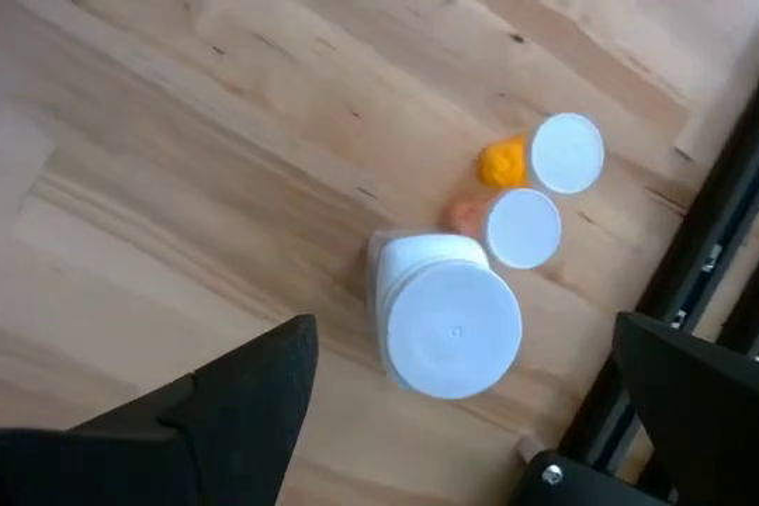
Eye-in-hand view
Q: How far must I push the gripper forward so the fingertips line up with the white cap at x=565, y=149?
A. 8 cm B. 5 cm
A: B. 5 cm
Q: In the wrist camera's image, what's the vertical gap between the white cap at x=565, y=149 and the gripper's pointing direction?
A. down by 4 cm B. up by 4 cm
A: B. up by 4 cm
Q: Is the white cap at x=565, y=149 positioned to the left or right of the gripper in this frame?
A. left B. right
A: B. right
